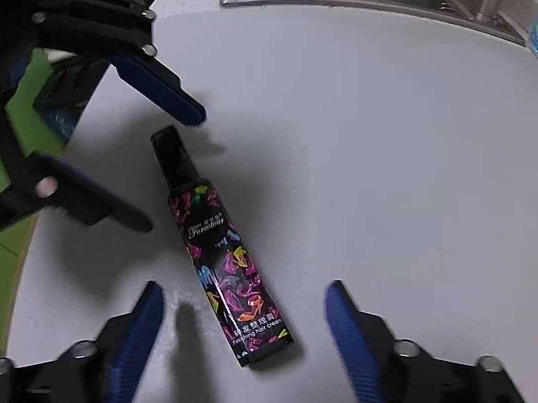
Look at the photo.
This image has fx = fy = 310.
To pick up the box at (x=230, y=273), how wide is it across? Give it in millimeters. About 21 millimeters.
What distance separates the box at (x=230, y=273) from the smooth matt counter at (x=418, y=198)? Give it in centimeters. About 10.6 centimeters.
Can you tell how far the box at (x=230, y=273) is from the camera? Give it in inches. About 4.6 inches.
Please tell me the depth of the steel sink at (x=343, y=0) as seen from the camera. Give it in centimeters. About 25.3 centimeters.
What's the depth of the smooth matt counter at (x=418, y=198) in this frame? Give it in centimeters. About 14.6 centimeters.
